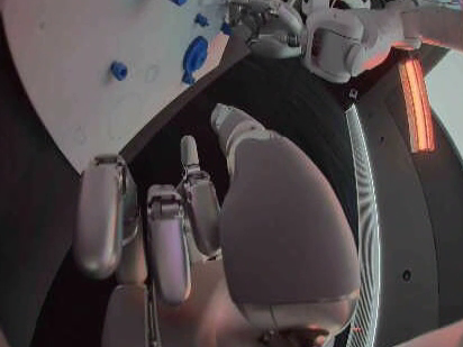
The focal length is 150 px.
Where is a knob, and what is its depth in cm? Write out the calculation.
Location: (194, 54)
Opposite edges: (183, 80), (204, 38)
Apparent span = sqrt((204 - 183)^2 + (80 - 38)^2) = 47 px
Real span ≈ 7.6 cm
Distance = focal length * real span / apparent span = 150 * 7.6 / 47 = 24.3 cm
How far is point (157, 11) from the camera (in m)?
0.12
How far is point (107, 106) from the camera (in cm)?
13.4
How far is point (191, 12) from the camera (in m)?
0.16
